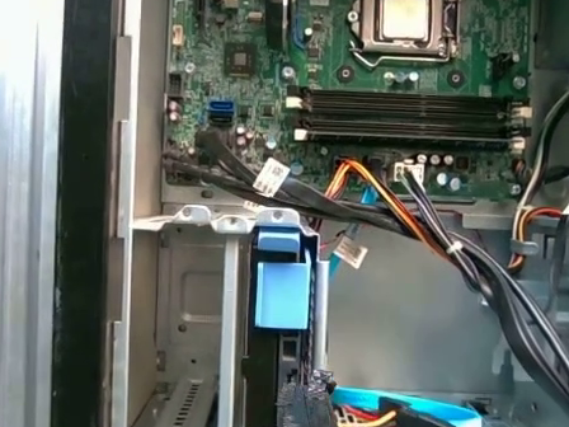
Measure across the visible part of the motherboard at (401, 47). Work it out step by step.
Real size ≈ 24.2 cm
Opposite edges: (170, 40), (528, 51)
Apparent size = sqrt((528 - 170)^2 + (51 - 40)^2) = 358 px
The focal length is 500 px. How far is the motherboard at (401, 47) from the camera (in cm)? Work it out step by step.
Distance = focal length * real size / apparent size = 500 * 24.2 / 358 = 33.8 cm
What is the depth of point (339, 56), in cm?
33.8
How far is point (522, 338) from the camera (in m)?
0.24
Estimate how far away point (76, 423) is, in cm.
18.3
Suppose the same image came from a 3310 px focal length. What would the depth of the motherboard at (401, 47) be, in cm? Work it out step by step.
Distance = focal length * real size / apparent size = 3310 * 24.2 / 358 = 223.7 cm
